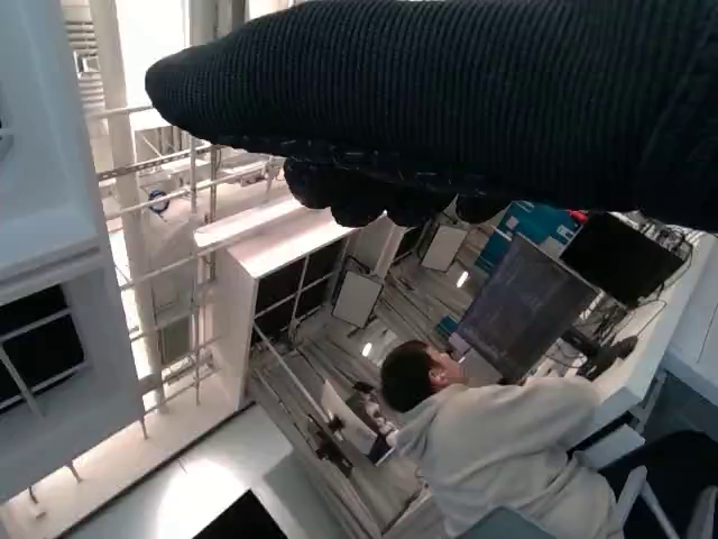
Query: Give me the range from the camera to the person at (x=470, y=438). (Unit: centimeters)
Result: 94.8 cm
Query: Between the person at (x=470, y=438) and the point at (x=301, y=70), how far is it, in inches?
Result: 39.0 in
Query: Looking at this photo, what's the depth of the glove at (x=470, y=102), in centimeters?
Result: 6.2 cm
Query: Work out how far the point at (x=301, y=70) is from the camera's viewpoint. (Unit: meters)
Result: 0.071 m
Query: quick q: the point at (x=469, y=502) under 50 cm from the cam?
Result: no
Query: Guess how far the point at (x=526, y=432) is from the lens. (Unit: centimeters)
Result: 89.7 cm
